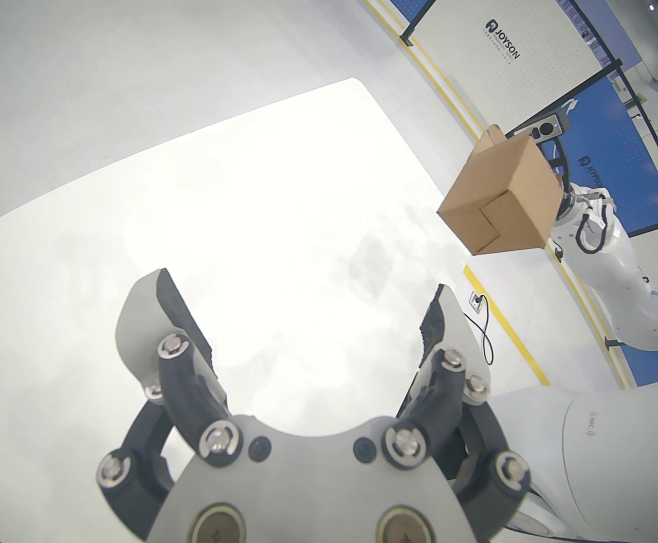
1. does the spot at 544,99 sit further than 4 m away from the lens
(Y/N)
N
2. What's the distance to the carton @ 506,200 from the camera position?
0.22 m
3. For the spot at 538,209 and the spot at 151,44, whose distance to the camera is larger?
the spot at 151,44
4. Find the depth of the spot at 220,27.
1.29 m
